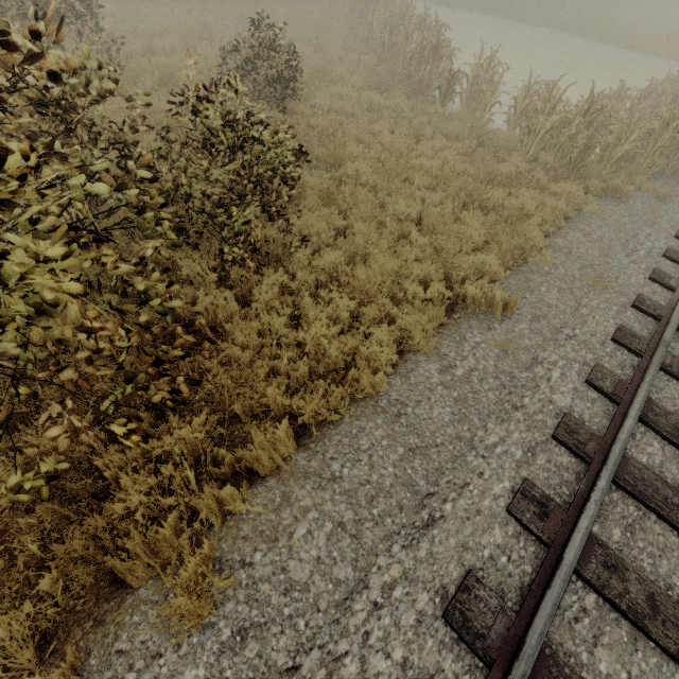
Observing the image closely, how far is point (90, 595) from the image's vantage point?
9.24 feet

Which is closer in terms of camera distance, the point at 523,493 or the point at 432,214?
the point at 523,493

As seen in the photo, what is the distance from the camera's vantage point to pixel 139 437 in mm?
2902

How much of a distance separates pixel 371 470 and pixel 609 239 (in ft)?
22.5

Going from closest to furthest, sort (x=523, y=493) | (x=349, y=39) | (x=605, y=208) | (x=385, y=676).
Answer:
(x=385, y=676), (x=523, y=493), (x=605, y=208), (x=349, y=39)

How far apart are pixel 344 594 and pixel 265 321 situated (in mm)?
3033

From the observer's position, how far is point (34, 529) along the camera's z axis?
3100 mm

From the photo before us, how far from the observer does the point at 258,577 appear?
8.67 ft

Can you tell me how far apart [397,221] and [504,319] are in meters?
2.97

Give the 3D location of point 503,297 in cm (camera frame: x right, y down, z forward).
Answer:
(232, -59, 480)

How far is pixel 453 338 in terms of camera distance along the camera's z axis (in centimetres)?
457

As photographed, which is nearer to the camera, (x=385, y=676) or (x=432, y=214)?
(x=385, y=676)

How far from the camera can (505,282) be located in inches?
221

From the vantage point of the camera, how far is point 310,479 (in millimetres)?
3195

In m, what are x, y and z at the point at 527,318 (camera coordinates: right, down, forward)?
(2.72, -0.30, 4.91)

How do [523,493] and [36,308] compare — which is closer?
[36,308]

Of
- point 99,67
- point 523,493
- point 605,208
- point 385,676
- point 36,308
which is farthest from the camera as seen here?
point 605,208

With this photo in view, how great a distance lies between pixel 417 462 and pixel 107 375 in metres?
3.36

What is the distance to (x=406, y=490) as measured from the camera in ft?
10.5

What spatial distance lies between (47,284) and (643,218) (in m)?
10.3

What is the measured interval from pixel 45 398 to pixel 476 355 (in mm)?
4689

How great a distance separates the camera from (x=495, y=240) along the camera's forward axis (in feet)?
21.9
